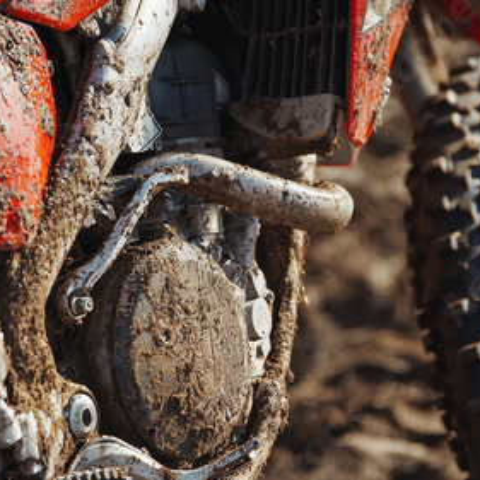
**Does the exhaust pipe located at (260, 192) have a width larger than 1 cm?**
Yes

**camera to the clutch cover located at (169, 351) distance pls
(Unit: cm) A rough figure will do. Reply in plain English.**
The distance from the camera to the clutch cover located at (169, 351) is 102 cm.

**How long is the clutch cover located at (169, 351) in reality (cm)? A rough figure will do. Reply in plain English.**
At full length, the clutch cover located at (169, 351) measures close to 15 cm.

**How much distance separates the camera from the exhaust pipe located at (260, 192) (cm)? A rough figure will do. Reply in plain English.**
The range from the camera to the exhaust pipe located at (260, 192) is 107 cm.

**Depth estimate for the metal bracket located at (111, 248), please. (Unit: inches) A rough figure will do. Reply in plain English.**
From the lens, the metal bracket located at (111, 248) is about 39 in away.

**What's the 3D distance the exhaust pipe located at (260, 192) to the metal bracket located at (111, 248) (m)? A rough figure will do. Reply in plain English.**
The real-world distance between the exhaust pipe located at (260, 192) and the metal bracket located at (111, 248) is approximately 0.14 m.

